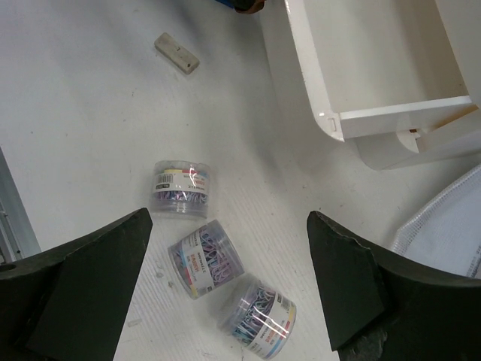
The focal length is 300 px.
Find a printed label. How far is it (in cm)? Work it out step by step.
Position in the image: (273, 335)
Edge pixels: (265, 322), (289, 335)
Span in pixels = sqrt((289 - 265)^2 + (335 - 322)^2) = 27 px
Actual span: about 2.4 cm
Depth = focal length * actual span / span in pixels = 300 * 2.4 / 27 = 26.7 cm
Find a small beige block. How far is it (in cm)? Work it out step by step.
Position in the image: (181, 56)
Edge pixels: (159, 38), (194, 68)
Span in pixels = sqrt((194 - 159)^2 + (68 - 38)^2) = 46 px
Actual span: about 5.7 cm
Depth = focal length * actual span / span in pixels = 300 * 5.7 / 46 = 37.2 cm
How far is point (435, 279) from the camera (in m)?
0.065
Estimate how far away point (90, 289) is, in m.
0.091
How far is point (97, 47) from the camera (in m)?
0.351
